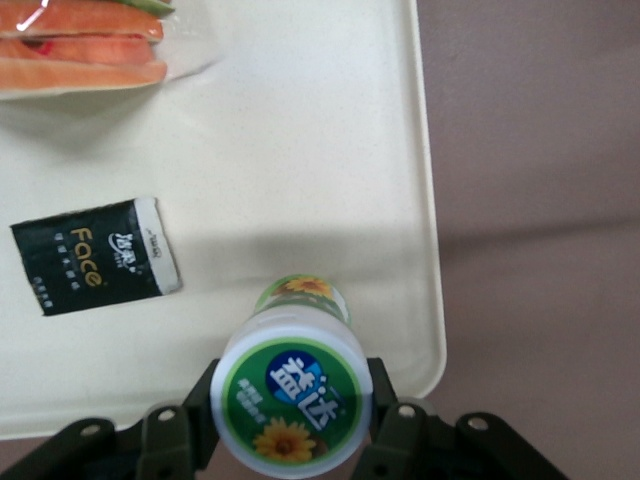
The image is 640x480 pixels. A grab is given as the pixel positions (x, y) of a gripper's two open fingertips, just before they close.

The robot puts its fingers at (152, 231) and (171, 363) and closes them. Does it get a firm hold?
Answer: No

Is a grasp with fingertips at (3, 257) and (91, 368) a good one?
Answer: No

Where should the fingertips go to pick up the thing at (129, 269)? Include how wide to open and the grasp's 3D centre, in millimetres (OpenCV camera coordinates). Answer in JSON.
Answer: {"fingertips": [[88, 188], [126, 312]], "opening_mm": 76, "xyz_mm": [-126, 7, 223]}

